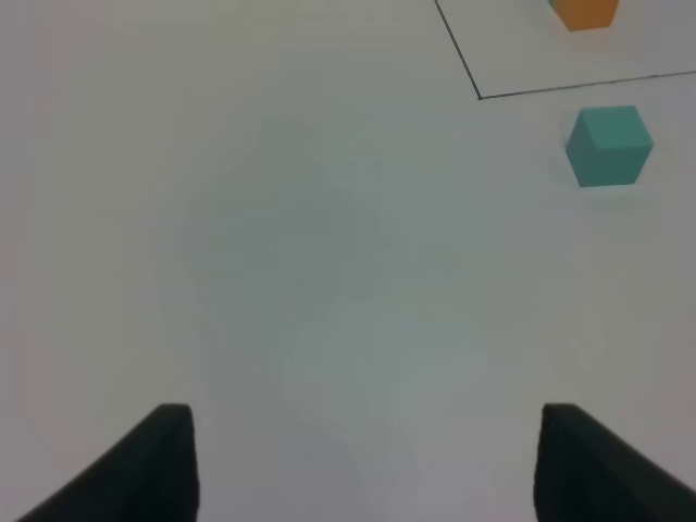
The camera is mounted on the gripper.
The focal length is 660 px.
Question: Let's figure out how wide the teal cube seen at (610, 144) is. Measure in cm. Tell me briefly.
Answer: Around 6.2 centimetres, I'd say.

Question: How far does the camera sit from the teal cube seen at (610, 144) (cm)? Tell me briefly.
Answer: 46.0 centimetres, roughly.

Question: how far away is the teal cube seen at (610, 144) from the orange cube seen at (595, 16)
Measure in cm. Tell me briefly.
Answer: 19.7 centimetres

